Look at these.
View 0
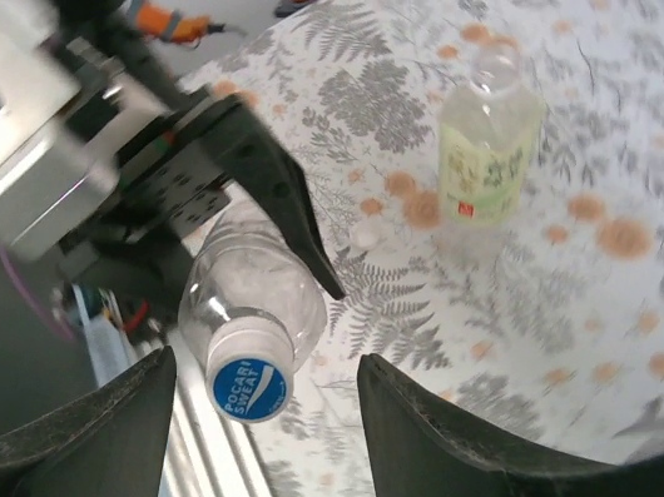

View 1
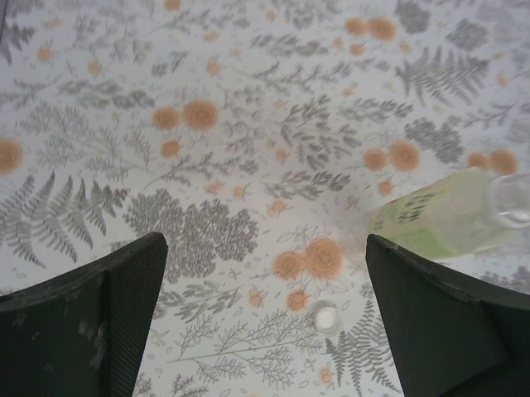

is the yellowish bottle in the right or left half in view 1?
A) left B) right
B)
